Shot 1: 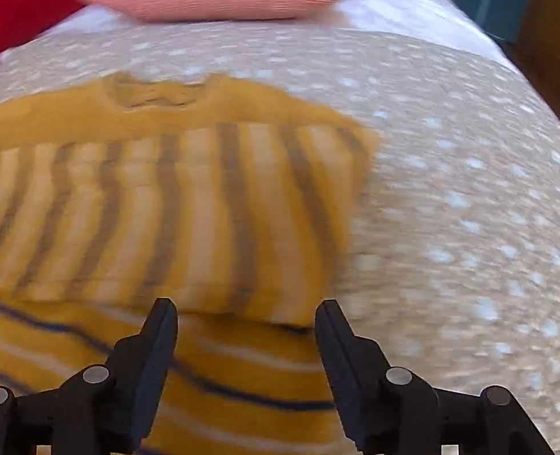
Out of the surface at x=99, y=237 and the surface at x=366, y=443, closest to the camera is the surface at x=366, y=443.
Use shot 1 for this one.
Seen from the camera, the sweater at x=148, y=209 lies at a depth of 183 mm.
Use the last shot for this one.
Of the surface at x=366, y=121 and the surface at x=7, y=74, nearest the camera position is the surface at x=366, y=121.
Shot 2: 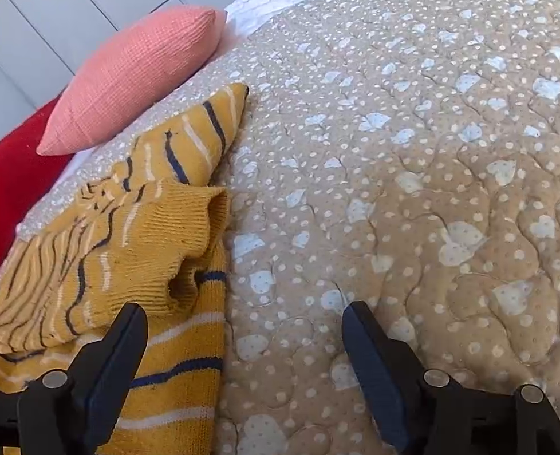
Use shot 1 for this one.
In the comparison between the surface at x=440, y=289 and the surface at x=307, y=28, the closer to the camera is the surface at x=440, y=289.
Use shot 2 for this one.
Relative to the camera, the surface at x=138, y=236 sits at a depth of 162 mm.
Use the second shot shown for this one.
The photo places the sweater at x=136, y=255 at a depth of 154 mm.
